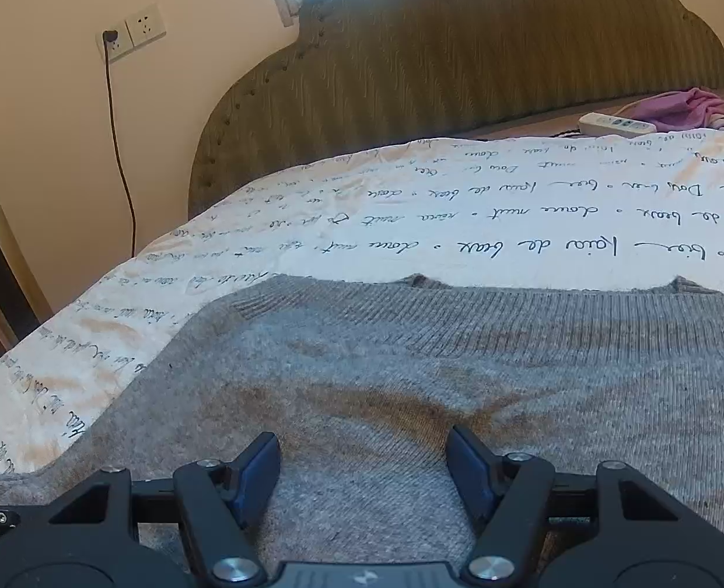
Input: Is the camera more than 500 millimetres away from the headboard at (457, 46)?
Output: Yes.
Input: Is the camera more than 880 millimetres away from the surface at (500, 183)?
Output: No.
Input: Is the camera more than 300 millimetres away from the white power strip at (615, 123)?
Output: Yes.
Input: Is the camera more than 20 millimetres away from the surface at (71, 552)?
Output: Yes.
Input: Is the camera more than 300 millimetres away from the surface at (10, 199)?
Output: Yes.
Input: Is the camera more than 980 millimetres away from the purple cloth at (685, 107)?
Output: No.
